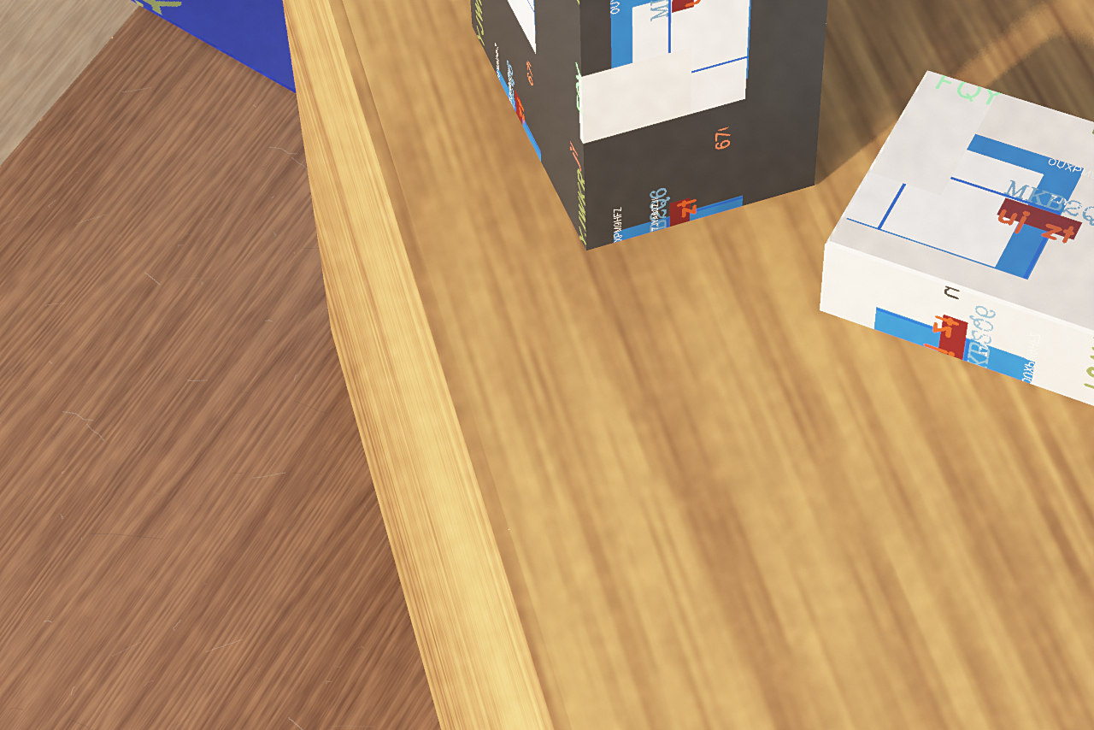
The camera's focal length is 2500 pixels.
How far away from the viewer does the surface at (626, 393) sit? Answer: 64 cm
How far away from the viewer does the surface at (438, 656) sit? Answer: 87 cm
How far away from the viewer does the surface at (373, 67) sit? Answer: 72 cm
